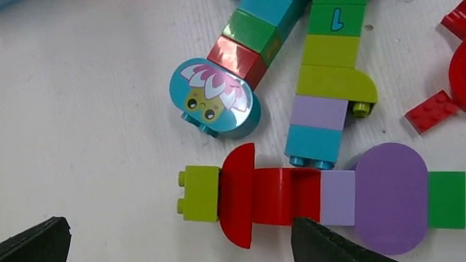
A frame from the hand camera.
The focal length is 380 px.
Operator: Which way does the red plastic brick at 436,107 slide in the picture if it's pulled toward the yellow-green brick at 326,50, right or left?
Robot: left
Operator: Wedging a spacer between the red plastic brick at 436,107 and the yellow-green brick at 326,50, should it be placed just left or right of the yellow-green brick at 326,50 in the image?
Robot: right
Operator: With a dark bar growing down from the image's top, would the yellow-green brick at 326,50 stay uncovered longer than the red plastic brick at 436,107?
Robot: no
